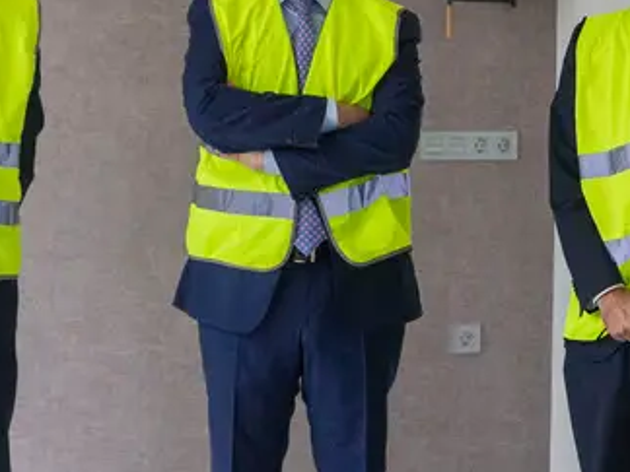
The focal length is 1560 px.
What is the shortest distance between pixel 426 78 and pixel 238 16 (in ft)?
5.03

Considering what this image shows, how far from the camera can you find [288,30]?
3137 millimetres

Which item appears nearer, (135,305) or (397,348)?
(397,348)

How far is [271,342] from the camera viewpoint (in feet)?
10.2

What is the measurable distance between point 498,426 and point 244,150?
78.2 inches

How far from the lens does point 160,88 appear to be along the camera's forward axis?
14.5 ft

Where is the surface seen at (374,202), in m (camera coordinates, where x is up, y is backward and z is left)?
(0.07, -3.13, -0.12)

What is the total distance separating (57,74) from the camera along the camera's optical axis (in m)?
4.39

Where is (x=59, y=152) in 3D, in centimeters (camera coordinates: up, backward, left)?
(24, -439, 73)

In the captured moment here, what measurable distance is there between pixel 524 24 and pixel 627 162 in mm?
1636

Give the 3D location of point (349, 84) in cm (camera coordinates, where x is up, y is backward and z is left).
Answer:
(30, -312, -7)

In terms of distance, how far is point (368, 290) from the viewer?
3116 millimetres

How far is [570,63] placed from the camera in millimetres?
3198

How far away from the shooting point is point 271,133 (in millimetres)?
3007

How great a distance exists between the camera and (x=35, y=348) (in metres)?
4.44

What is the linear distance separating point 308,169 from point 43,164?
5.10 ft

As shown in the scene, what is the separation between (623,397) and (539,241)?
1.64 m

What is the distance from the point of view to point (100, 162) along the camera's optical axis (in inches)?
174

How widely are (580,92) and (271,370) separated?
2.74ft

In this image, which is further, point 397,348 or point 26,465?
point 26,465
